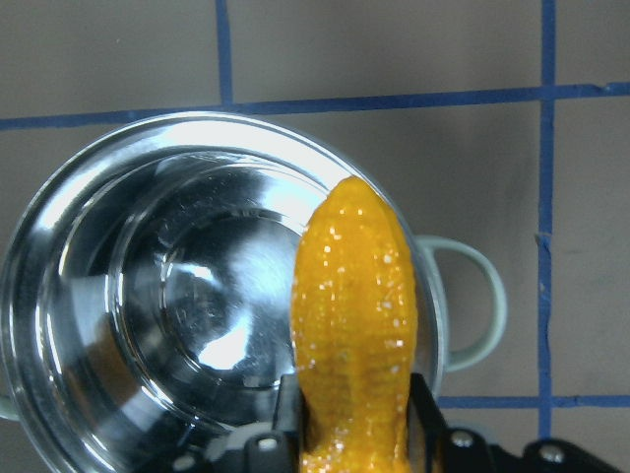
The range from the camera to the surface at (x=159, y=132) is 23 cm.
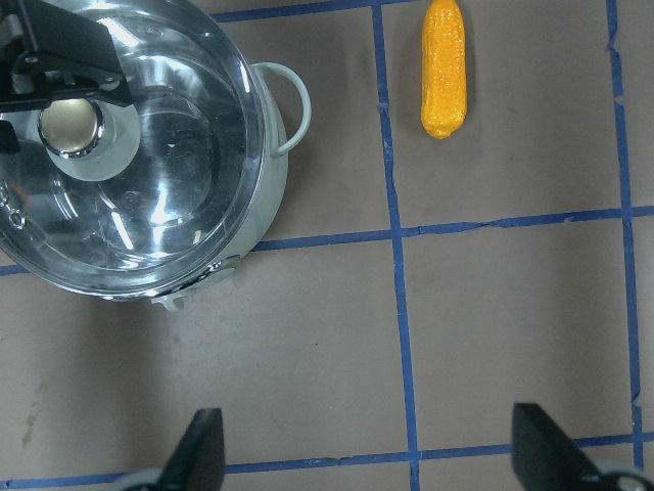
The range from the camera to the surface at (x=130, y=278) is 38 cm.
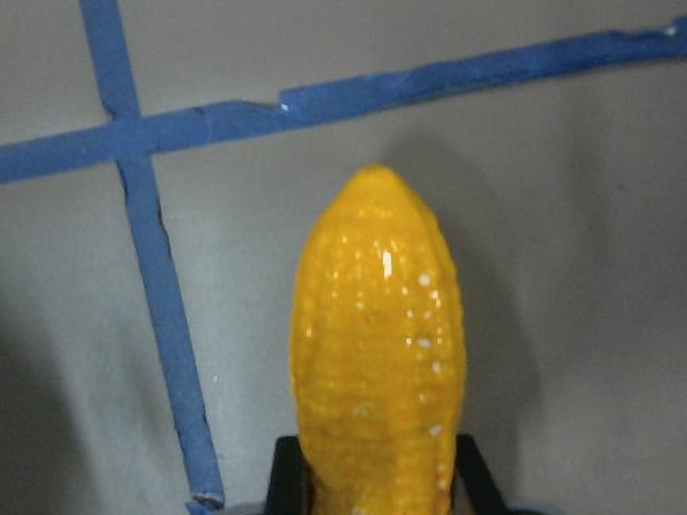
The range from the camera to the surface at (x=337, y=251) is 13 cm.
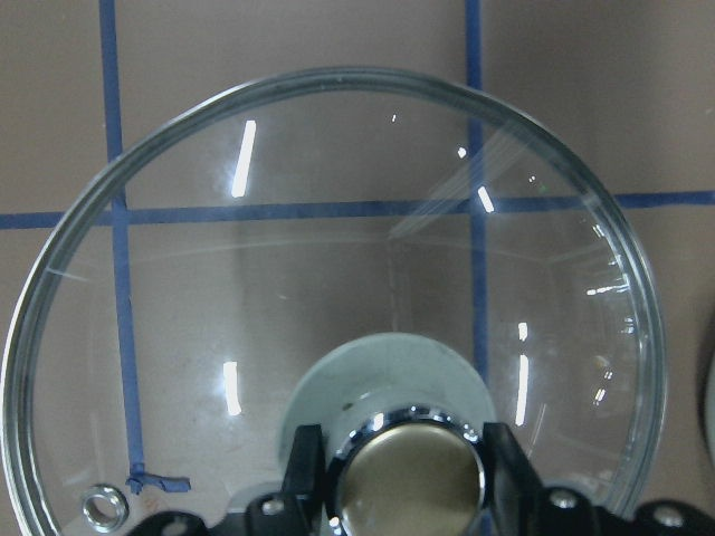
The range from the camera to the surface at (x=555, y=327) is 34 cm.
